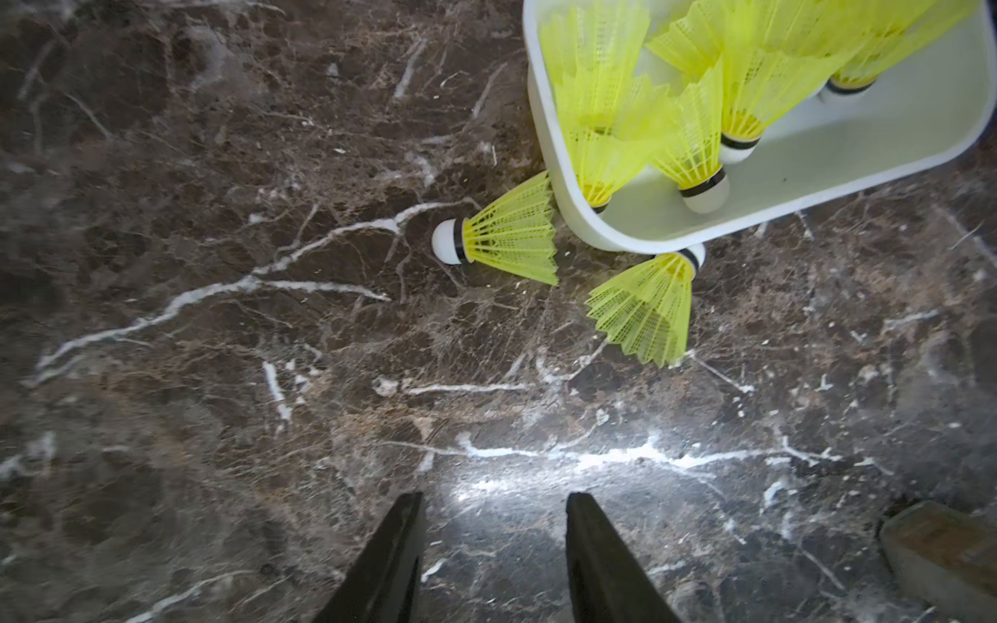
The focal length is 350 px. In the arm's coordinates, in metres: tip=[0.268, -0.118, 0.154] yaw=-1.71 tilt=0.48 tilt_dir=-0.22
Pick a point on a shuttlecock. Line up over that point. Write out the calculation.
Shuttlecock: at (503, 239)
Spot straight below the gripper: (485, 392)
Error right in the picture ≈ 0.010 m
Error up in the picture ≈ 0.089 m
Picture right, in the arm's axes = (cos(yaw), sin(yaw)) = (cos(-1.71), sin(-1.71)) = (-0.139, -0.990)
Picture up, in the arm's axes = (-sin(yaw), cos(yaw)) = (0.990, -0.139)
Move = error right × picture right + error up × picture up = 0.010 × (-0.139, -0.990) + 0.089 × (0.990, -0.139) = (0.087, -0.022) m
Target = tip + move = (0.268, -0.118) + (0.087, -0.022) = (0.355, -0.140) m
Distance to move = √(0.087² + (-0.022)²) = 0.090 m
Lined up before the move (within 0.02 m)? 0.090 ≥ 0.02, so no
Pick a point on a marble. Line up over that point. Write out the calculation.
Marble: at (257, 370)
Spot straight below the gripper: (485, 392)
Error right in the picture ≈ -0.152 m
Error up in the picture ≈ 0.015 m
Picture right, in the arm's axes = (cos(yaw), sin(yaw)) = (cos(-1.71), sin(-1.71)) = (-0.139, -0.990)
Picture up, in the arm's axes = (-sin(yaw), cos(yaw)) = (0.990, -0.139)
Move = error right × picture right + error up × picture up = -0.152 × (-0.139, -0.990) + 0.015 × (0.990, -0.139) = (0.036, 0.148) m
Target = tip + move = (0.268, -0.118) + (0.036, 0.148) = (0.304, 0.030) m
Distance to move = √(0.036² + 0.148²) = 0.152 m
Lined up before the move (within 0.02 m)? 0.152 ≥ 0.02, so no
